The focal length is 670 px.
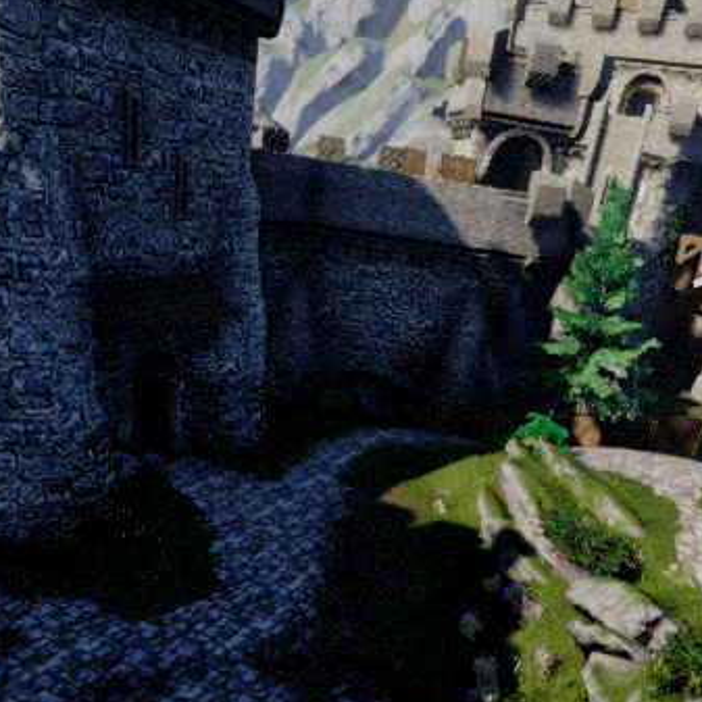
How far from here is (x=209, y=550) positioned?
18.3 metres

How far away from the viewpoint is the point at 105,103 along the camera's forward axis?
60.7 ft

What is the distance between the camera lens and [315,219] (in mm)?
30594

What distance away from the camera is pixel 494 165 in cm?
3901

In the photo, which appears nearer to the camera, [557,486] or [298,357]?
[557,486]

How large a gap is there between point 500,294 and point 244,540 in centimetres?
1881

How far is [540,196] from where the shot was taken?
3032 centimetres

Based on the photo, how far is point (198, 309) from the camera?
880 inches

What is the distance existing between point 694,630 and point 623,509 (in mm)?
4673

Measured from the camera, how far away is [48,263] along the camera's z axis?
17.1 m

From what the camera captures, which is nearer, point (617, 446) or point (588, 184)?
point (617, 446)

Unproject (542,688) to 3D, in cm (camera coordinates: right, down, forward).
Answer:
(439, 773, 1407)

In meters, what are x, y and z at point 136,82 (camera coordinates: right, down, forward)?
(-5.64, -6.89, 19.26)

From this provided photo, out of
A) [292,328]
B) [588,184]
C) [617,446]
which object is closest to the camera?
[617,446]

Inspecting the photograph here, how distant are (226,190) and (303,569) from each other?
13029 mm

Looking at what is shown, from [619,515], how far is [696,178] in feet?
116

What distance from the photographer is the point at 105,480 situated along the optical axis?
64.2 feet

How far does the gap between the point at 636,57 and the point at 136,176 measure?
4081 cm

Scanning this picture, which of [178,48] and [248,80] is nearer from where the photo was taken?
[178,48]

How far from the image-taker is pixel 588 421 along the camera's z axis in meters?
27.7

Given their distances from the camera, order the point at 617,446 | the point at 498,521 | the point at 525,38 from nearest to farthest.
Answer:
1. the point at 498,521
2. the point at 617,446
3. the point at 525,38

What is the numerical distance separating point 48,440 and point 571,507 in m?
14.4

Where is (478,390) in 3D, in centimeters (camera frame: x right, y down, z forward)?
(620, 211, 3218)
